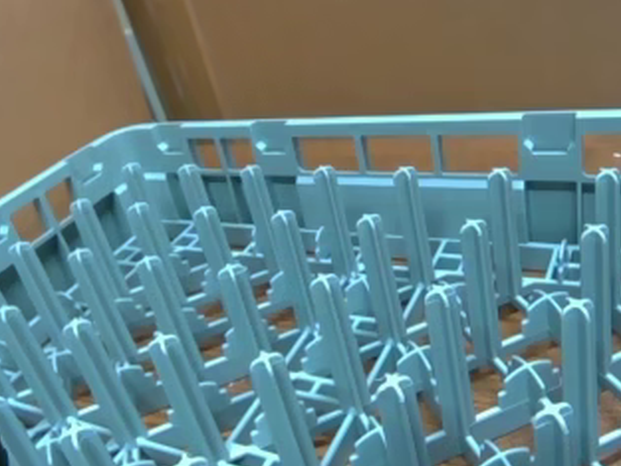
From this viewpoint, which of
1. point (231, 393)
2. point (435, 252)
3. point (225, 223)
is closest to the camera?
point (231, 393)

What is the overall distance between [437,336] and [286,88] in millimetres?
499

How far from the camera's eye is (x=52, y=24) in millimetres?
663

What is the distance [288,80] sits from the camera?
71.1cm

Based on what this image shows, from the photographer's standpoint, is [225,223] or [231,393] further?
[225,223]

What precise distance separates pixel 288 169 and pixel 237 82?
1.068 feet

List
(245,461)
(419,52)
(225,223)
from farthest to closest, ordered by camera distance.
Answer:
(419,52), (225,223), (245,461)

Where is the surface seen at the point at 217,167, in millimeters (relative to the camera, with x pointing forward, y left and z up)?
(501, 72, 51)

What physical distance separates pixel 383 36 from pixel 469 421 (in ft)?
1.446

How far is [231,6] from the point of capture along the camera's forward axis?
69.2 cm

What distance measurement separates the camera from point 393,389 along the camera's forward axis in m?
0.221

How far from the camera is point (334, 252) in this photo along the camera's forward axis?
16.94 inches

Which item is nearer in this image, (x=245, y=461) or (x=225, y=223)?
(x=245, y=461)

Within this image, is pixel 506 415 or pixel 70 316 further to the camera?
pixel 70 316

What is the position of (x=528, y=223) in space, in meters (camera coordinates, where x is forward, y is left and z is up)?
(0.397, -0.135, 0.006)

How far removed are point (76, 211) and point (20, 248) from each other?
4.6cm

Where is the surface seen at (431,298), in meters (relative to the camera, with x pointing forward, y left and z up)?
(0.263, -0.049, -0.027)

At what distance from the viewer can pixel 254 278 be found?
0.443 m

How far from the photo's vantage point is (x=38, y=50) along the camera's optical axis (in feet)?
2.124

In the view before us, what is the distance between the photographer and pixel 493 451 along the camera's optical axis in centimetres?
28.5

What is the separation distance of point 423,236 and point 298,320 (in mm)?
90

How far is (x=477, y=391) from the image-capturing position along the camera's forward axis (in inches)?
12.75

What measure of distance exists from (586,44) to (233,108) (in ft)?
1.300
